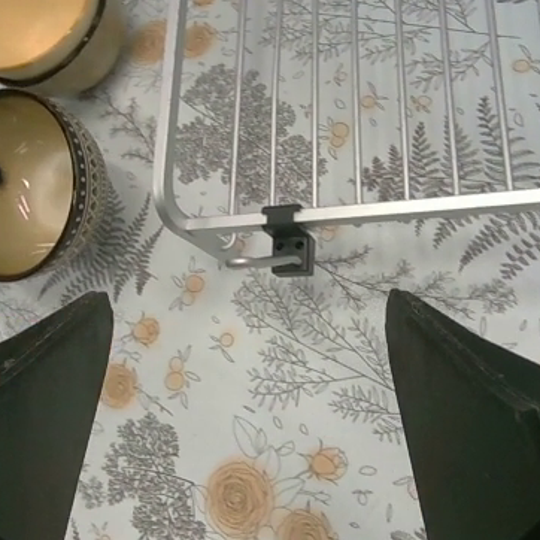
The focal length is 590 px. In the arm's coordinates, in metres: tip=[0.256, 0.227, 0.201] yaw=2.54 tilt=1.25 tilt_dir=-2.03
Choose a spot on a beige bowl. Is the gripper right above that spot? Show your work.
Beige bowl: at (35, 14)
Spot straight below the gripper: (389, 378)
Error right in the image ≈ -0.206 m
Error up in the image ≈ 0.242 m
Image right, in the arm's axes = (cos(yaw), sin(yaw)) = (cos(2.54), sin(2.54)) = (-0.824, 0.566)
Image up, in the arm's axes = (-sin(yaw), cos(yaw)) = (-0.566, -0.824)
Move = error right × image right + error up × image up = -0.206 × (-0.824, 0.566) + 0.242 × (-0.566, -0.824) = (0.033, -0.316) m
New position = tip + move = (0.256, 0.227) + (0.033, -0.316) = (0.289, -0.089) m
Distance to move = √(0.033² + (-0.316)²) = 0.318 m
Lined up (within 0.02 m)? 0.318 ≥ 0.02, so no
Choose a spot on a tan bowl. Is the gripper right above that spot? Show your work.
Tan bowl: at (11, 230)
Spot straight below the gripper: (389, 378)
Error right in the image ≈ -0.221 m
Error up in the image ≈ 0.094 m
Image right, in the arm's axes = (cos(yaw), sin(yaw)) = (cos(2.54), sin(2.54)) = (-0.824, 0.566)
Image up, in the arm's axes = (-sin(yaw), cos(yaw)) = (-0.566, -0.824)
Move = error right × image right + error up × image up = -0.221 × (-0.824, 0.566) + 0.094 × (-0.566, -0.824) = (0.129, -0.203) m
New position = tip + move = (0.256, 0.227) + (0.129, -0.203) = (0.385, 0.024) m
Distance to move = √(0.129² + (-0.203)²) = 0.241 m
Lined up (within 0.02 m)? 0.241 ≥ 0.02, so no
